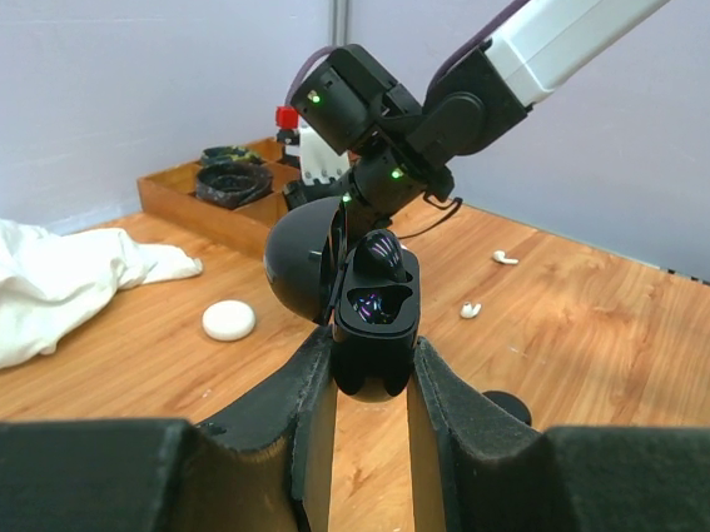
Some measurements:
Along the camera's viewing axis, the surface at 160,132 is 720 millimeters out.
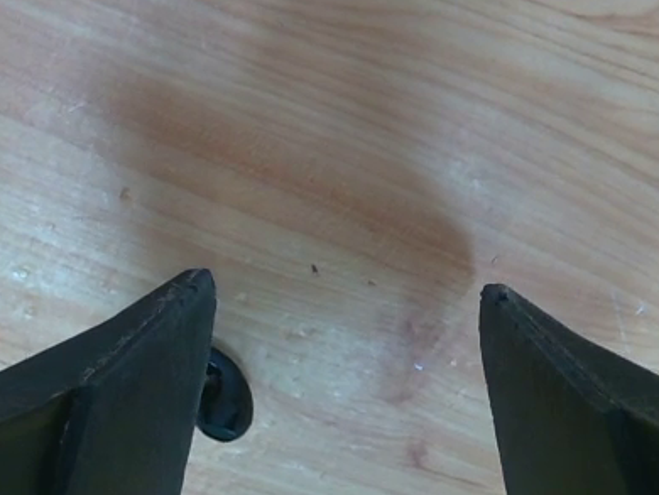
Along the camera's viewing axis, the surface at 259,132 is 142 millimeters out.
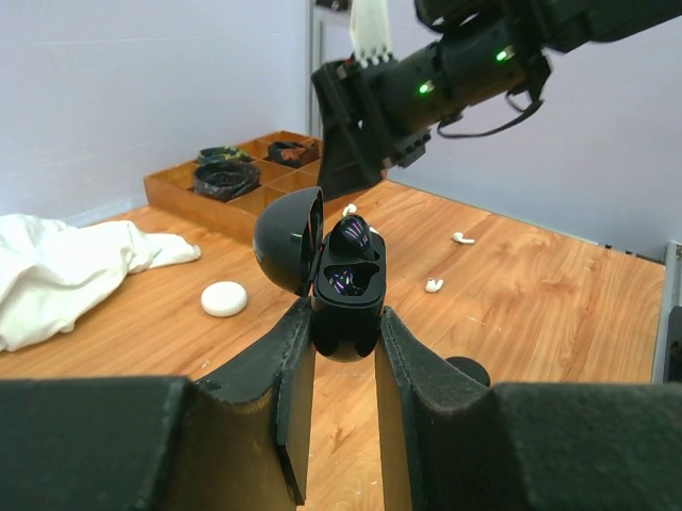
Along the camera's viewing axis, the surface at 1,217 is 473 millimeters out.
